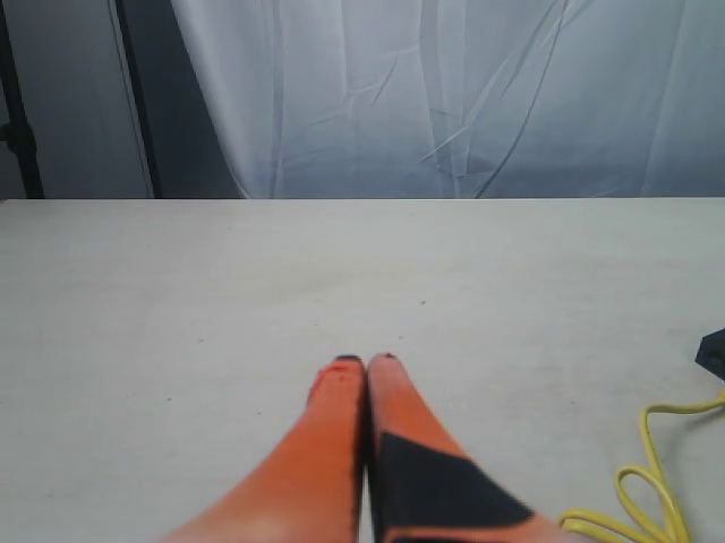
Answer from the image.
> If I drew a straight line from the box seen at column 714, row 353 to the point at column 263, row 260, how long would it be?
approx. 40.8 cm
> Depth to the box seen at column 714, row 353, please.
approx. 42.2 cm
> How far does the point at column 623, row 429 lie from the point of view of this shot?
approx. 38.4 cm
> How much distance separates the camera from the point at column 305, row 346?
approx. 46.3 cm
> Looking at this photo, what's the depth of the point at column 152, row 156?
approx. 108.6 cm
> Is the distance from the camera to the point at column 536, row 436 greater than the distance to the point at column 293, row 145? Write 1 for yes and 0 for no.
0
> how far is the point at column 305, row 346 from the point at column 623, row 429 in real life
approx. 24.2 cm
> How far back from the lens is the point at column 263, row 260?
approx. 58.6 cm
